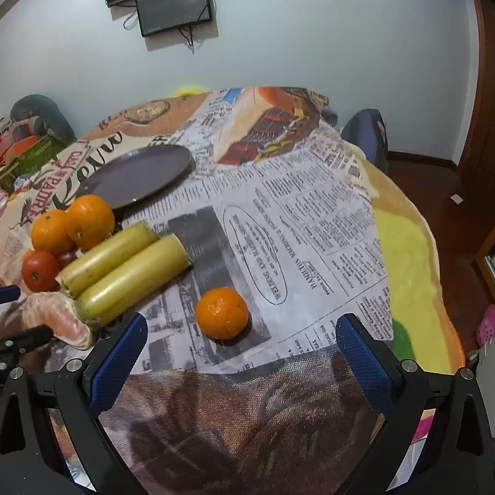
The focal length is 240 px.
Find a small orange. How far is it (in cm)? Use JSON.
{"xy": [221, 313], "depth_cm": 15.1}
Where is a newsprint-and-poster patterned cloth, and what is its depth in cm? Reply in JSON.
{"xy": [315, 213], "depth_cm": 24.1}
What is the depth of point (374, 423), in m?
0.106
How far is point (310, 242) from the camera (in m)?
0.211
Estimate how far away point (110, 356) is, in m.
0.074
